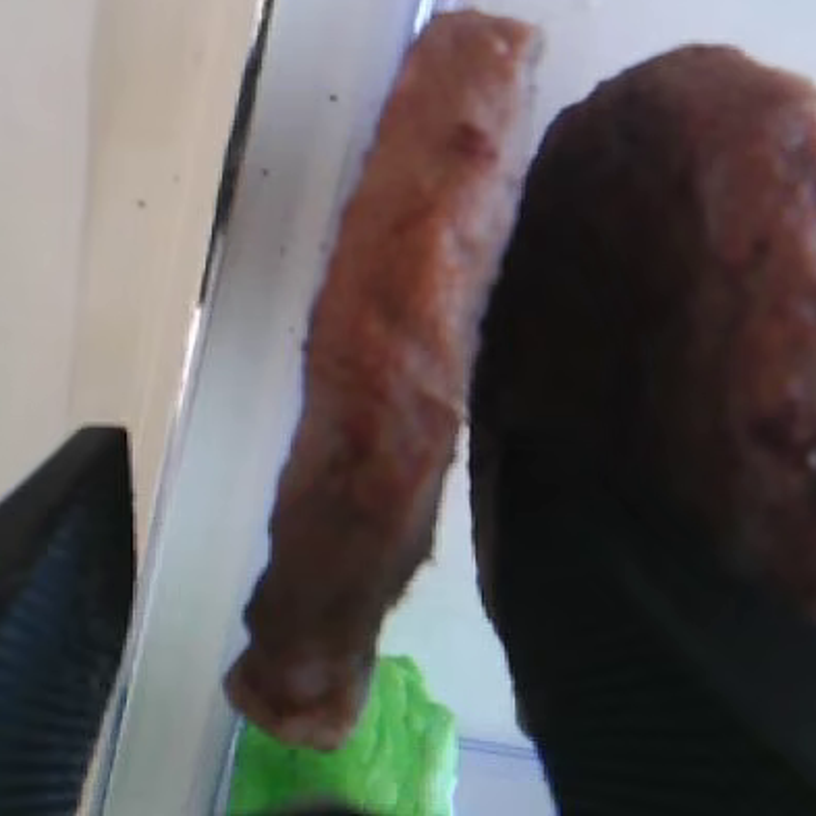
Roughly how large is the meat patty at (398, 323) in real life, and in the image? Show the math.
Actual size ≈ 8.3 cm
Edges: (293, 744), (476, 13)
Size in the image = √((476 − 293)² + (744 − 13)²) = 754 px
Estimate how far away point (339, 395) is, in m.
0.093
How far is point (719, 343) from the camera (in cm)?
9.1
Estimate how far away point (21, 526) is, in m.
0.092
